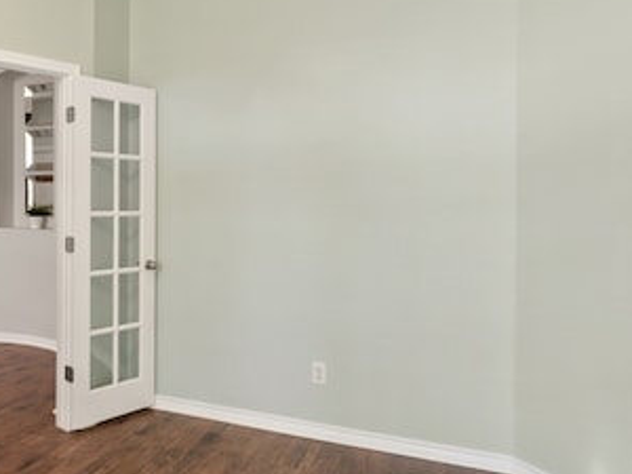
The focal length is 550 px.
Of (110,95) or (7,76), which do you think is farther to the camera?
(7,76)

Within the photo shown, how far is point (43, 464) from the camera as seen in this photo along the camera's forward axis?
2.78 m

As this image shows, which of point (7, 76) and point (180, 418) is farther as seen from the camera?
point (7, 76)

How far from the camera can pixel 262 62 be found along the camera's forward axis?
3.47m

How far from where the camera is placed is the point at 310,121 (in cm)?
341

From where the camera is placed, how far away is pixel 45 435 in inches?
123

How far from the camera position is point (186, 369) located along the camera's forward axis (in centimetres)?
369

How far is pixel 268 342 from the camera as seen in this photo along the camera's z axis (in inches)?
139

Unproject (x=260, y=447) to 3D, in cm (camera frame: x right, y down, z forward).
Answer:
(-36, 123, 330)

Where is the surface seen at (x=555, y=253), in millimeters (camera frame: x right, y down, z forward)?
(1100, 73, 3034)

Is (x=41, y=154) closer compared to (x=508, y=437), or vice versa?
(x=508, y=437)

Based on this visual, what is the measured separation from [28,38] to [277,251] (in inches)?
77.4

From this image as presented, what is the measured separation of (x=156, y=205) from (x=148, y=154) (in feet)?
1.17

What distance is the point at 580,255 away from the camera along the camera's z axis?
2945 mm

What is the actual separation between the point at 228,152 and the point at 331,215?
79cm

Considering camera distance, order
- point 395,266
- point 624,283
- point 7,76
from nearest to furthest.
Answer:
1. point 624,283
2. point 395,266
3. point 7,76

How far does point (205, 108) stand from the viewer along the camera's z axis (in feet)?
11.7

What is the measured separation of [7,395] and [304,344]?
2.24 meters

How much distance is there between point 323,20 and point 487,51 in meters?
0.92

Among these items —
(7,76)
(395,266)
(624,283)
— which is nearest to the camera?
(624,283)

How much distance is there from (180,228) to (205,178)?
39 centimetres

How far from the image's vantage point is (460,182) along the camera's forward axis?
3239mm

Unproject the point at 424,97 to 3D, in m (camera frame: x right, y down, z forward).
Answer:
(0.56, -0.78, 3.26)
